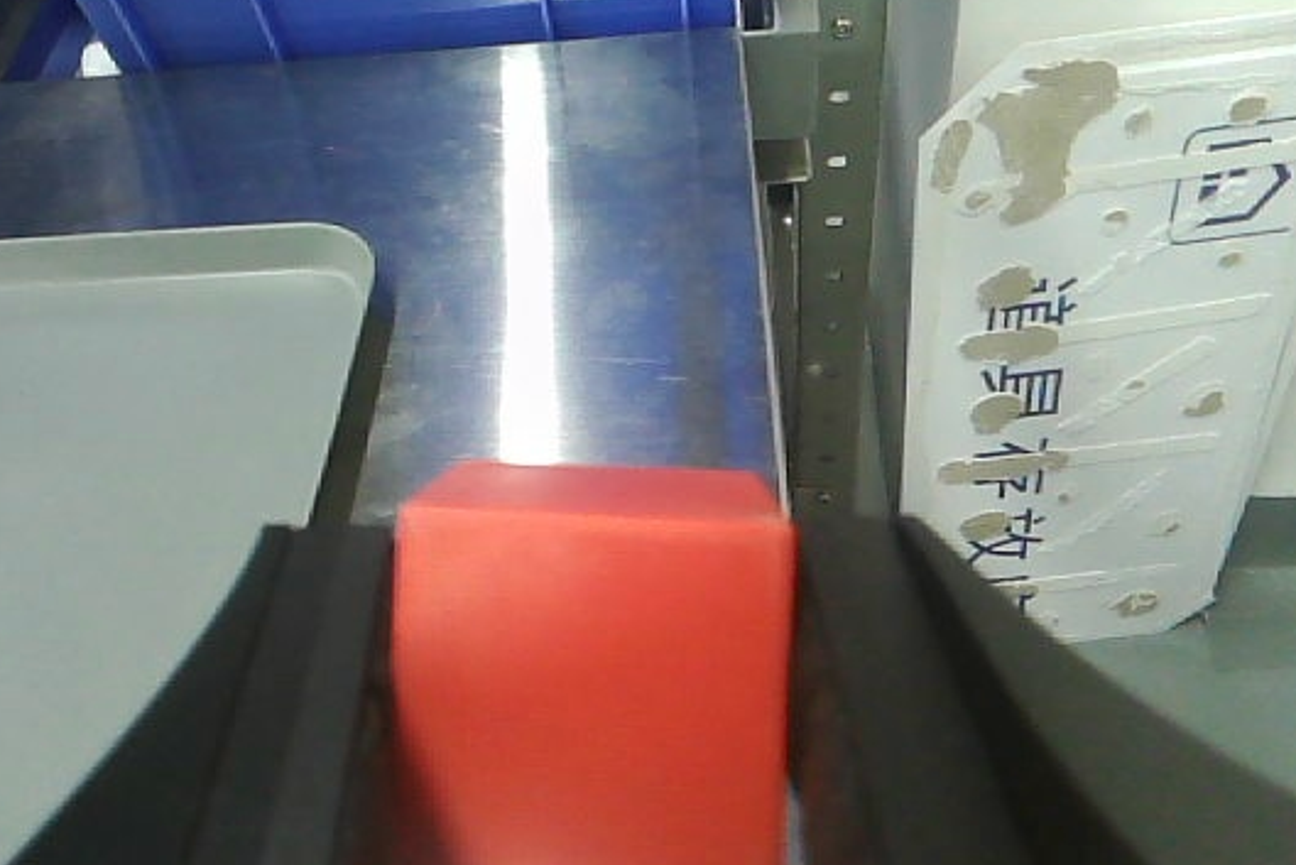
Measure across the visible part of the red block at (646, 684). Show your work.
Real size ≈ 3.2 cm
Endpoints: (389, 681), (786, 686)
Size in pixels = √((786 - 389)² + (686 - 681)²) = 397 px
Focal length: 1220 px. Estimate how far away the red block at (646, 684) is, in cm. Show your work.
Depth = focal length · real size / size in pixels = 1220 · 3.2 / 397 = 9.8 cm
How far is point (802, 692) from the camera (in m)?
0.101
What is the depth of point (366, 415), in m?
0.409
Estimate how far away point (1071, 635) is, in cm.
122.0
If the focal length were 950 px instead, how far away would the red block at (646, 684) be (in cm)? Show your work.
Depth = focal length · real size / size in pixels = 950 · 3.2 / 397 = 7.7 cm
